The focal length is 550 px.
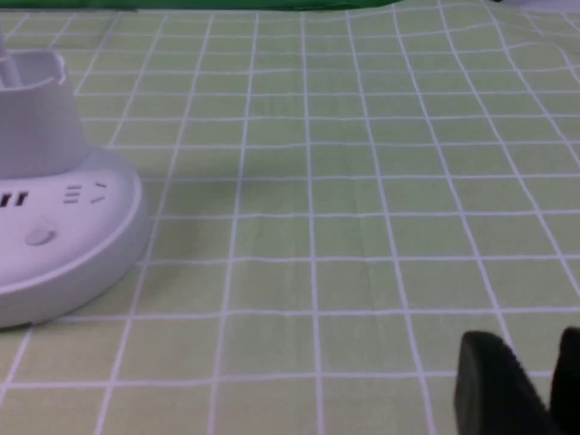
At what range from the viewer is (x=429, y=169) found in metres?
0.378

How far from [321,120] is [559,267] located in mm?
209

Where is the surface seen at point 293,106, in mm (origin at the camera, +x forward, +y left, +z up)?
(449, -3, 90)

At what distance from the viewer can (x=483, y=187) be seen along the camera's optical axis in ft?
1.189

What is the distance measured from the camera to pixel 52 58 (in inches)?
12.54

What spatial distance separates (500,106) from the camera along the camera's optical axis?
440mm

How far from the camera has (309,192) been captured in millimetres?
363

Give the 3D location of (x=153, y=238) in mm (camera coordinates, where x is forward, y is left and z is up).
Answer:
(335, 81, -13)

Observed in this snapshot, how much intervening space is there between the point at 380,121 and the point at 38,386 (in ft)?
0.966

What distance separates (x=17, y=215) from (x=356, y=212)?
0.191 meters

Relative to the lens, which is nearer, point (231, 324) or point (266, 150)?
point (231, 324)

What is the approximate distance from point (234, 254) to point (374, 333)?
0.096 metres

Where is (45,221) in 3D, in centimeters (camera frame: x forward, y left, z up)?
(30.0, 12.8, -0.2)

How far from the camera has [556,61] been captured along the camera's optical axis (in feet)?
1.624

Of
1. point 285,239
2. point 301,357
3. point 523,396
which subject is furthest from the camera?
point 285,239

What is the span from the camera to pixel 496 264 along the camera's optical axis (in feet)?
1.012

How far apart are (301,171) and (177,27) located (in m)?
0.276

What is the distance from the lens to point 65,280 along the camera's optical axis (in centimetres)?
28.0

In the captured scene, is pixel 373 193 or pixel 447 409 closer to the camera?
pixel 447 409

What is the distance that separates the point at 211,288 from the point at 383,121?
20.7 centimetres

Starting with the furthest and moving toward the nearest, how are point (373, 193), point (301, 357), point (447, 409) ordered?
point (373, 193), point (301, 357), point (447, 409)

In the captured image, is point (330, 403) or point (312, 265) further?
point (312, 265)

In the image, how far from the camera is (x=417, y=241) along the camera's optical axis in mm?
324
